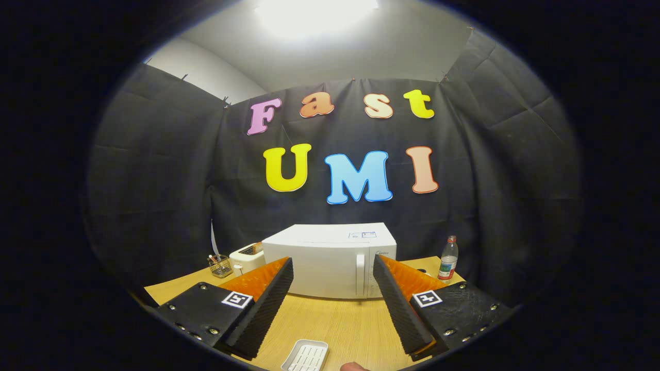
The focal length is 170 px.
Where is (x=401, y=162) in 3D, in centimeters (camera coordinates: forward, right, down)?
(85.3, 36.0, -18.9)

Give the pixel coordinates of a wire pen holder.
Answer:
(220, 266)

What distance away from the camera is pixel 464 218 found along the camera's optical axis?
709 mm

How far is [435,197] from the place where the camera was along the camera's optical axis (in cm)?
78.4

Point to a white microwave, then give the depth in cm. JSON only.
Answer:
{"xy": [330, 260], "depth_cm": 42.0}

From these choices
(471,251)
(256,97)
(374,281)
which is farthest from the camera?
(256,97)

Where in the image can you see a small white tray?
(305, 355)

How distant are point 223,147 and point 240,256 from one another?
0.976 m

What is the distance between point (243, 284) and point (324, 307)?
1.470 ft

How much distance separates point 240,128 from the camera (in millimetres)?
1064

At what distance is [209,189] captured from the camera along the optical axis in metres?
0.981

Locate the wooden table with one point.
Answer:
(335, 322)

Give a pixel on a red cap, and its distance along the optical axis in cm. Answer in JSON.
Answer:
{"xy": [451, 239], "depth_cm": 41.7}

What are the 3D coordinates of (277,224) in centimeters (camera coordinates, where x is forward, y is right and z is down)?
(94.4, -34.2, 21.7)

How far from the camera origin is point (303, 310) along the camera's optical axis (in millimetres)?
380

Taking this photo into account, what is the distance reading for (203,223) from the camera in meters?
0.898

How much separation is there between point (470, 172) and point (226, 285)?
1078mm

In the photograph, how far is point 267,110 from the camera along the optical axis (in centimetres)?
106.0

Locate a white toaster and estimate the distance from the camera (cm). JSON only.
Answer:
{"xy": [246, 257], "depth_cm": 48.7}

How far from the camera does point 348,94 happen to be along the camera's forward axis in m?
0.974

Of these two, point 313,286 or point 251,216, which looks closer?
point 313,286

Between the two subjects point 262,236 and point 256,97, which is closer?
point 262,236

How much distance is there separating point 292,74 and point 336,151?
7.618 ft
